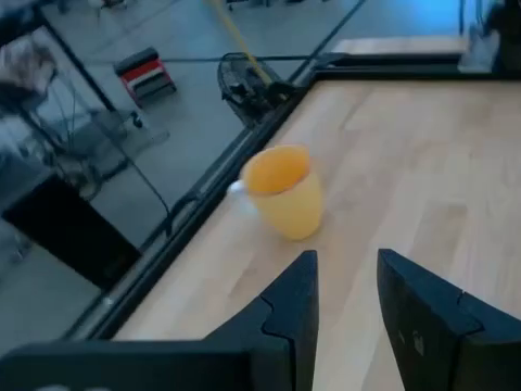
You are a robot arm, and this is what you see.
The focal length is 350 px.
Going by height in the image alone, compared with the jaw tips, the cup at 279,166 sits higher.
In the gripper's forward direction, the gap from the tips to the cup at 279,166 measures 12.9 in.
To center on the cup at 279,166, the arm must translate left.
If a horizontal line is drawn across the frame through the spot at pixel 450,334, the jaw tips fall above it.
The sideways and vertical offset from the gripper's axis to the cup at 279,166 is 2.0 in to the left and 2.2 in down.
